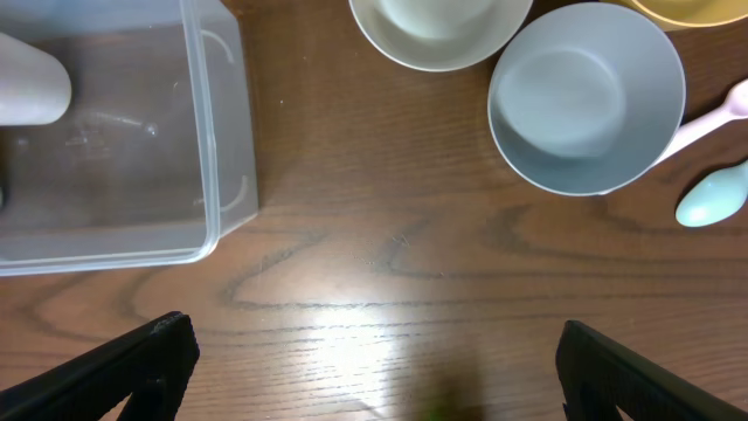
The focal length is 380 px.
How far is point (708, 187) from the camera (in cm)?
27.4
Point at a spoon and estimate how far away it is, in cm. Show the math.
Position in the image: (713, 200)
Edges: (707, 175), (721, 219)
Size in the image = sqrt((721 - 707)^2 + (219 - 175)^2) = 46 px
Physical size: about 3.4 cm
Depth = focal length * physical size / size in the image = 380 * 3.4 / 46 = 28.1 cm
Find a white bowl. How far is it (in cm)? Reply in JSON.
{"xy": [437, 35], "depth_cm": 28.5}
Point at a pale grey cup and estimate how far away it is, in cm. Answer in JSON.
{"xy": [588, 91], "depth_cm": 27.9}
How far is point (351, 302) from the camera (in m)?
0.317
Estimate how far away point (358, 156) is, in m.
0.302
